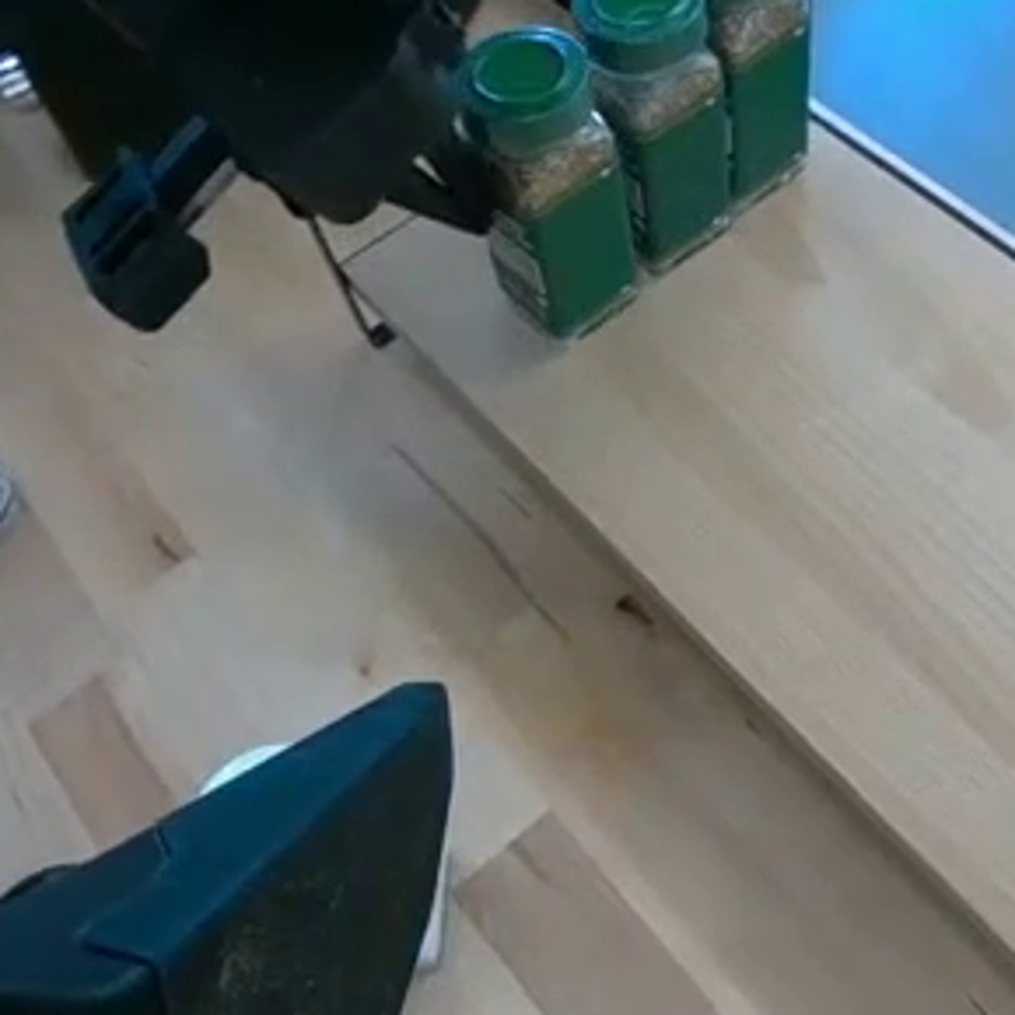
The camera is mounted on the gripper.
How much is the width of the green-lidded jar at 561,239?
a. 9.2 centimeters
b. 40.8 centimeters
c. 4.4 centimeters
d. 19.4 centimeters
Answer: c.
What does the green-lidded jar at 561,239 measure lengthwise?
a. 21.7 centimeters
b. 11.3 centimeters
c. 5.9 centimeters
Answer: b.
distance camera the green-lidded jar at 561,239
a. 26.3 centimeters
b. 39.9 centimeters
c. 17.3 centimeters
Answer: b.
